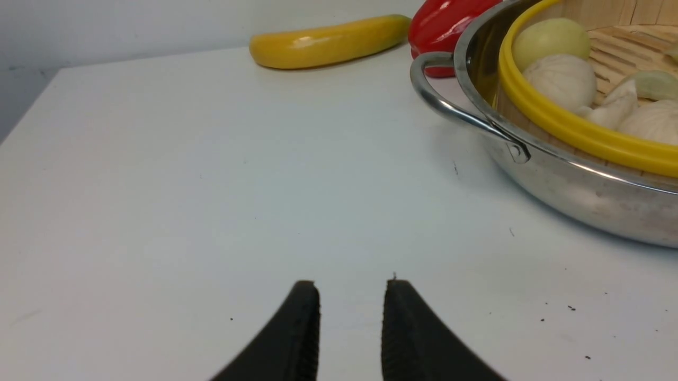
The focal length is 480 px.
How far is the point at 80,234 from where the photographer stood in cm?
33.8

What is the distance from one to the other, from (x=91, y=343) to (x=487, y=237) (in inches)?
9.49

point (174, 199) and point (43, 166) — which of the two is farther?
point (43, 166)

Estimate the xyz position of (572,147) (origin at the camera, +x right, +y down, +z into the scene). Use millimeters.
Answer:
(127, -27, 264)

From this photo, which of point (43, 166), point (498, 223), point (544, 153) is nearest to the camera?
point (544, 153)

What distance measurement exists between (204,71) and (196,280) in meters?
0.288

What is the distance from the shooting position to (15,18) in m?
0.512

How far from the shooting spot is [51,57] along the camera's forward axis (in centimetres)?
54.6

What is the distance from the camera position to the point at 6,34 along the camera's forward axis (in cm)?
52.2

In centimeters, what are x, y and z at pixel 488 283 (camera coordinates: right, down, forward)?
(8.5, 5.1, 27.6)

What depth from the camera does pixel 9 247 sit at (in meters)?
0.334

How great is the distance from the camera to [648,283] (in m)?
0.269

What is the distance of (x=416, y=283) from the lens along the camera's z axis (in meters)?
0.281

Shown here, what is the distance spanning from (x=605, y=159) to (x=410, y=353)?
21.3cm

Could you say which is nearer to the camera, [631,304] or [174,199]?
[631,304]

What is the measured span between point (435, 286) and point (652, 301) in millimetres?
116

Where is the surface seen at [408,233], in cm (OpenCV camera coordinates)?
(4.3, 2.4, 31.1)

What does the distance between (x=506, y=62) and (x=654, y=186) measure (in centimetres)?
12.9

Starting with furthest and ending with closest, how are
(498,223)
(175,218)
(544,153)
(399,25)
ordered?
(399,25)
(175,218)
(498,223)
(544,153)

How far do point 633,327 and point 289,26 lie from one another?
44.3 centimetres

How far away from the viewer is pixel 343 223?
323mm

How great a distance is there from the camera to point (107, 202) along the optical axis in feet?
1.187

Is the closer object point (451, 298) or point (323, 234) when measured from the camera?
point (451, 298)
